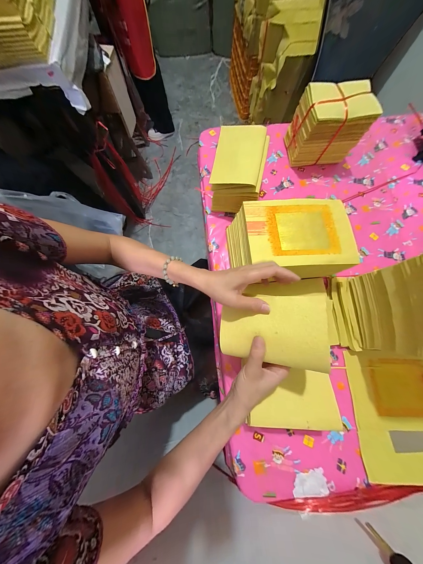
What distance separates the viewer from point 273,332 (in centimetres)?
27.2

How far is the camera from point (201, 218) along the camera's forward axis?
4.401 ft

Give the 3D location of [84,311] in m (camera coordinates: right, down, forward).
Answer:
(-0.166, 0.039, 0.234)

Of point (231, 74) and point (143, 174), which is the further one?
point (231, 74)

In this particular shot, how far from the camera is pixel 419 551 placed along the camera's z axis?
0.898 feet

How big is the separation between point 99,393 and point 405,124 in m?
1.073

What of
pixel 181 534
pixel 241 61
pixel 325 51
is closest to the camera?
pixel 181 534

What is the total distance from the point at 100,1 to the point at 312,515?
2299 millimetres

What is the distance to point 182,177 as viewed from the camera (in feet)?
4.706

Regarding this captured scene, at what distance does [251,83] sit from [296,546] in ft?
6.810

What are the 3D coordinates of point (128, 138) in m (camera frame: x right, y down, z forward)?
(-0.585, -1.013, 1.253)

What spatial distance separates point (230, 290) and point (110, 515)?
0.335 meters

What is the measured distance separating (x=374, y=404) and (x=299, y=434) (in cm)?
18.7

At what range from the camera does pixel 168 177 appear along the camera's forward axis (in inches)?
57.93

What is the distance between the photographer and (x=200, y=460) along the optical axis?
0.281 meters

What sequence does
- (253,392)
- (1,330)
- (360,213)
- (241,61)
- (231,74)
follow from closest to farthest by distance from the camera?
(1,330) < (253,392) < (360,213) < (241,61) < (231,74)

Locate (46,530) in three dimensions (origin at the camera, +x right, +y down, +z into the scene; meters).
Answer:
(-0.134, 0.201, 0.144)

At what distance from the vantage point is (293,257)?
0.360 m

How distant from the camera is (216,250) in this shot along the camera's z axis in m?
0.487

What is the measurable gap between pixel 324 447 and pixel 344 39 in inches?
59.08

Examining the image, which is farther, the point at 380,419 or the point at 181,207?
the point at 181,207

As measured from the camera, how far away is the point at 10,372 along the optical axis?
140 mm

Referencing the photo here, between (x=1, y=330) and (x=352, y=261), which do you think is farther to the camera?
(x=352, y=261)
